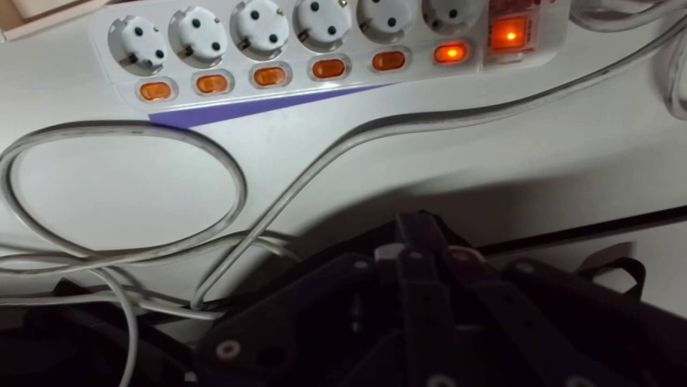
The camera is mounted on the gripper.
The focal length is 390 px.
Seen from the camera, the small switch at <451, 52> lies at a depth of 26.4 centimetres.
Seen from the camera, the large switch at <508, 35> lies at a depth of 26.0 centimetres.
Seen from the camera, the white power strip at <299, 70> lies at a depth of 26.9 centimetres.
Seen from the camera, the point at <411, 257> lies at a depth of 12.6 centimetres.
